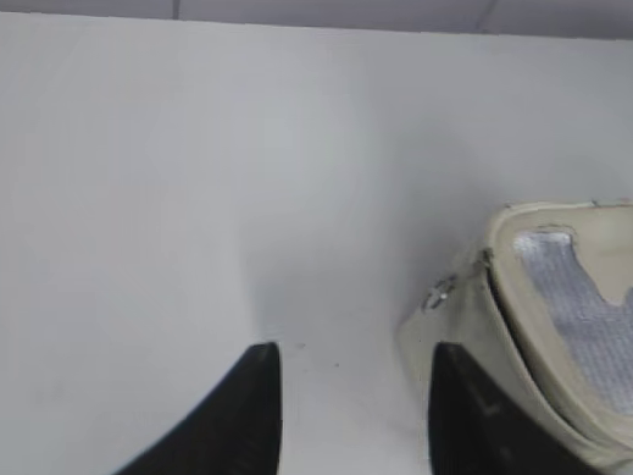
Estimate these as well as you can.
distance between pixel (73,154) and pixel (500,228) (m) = 0.333
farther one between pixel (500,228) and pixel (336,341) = pixel (336,341)
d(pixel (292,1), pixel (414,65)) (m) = 0.159
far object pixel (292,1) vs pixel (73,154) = pixel (292,1)
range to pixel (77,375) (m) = 0.386
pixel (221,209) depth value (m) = 0.482
